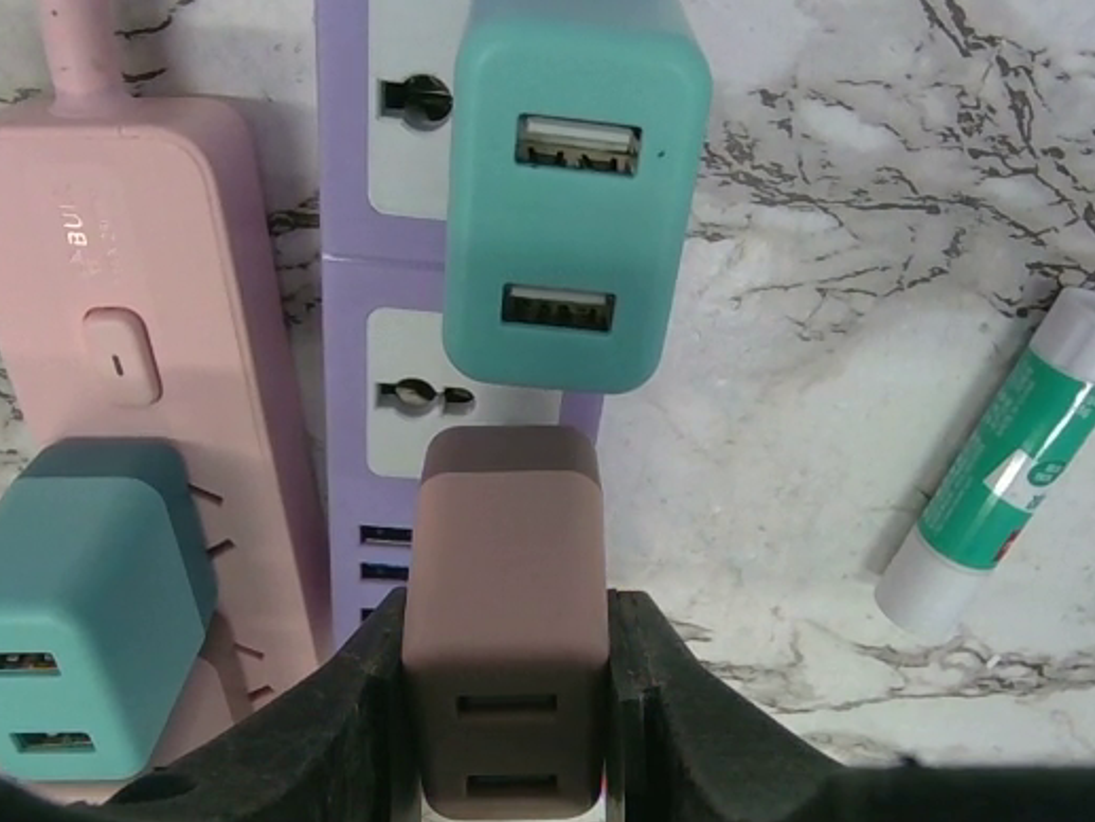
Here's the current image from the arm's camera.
A sideways reach starts at the teal charger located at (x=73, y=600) and ends at the plug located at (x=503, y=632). Which image direction is that, left or right?
Right
If this photo were flipped vertically, which side of the teal charger would the plug appear on, left or right?
Right
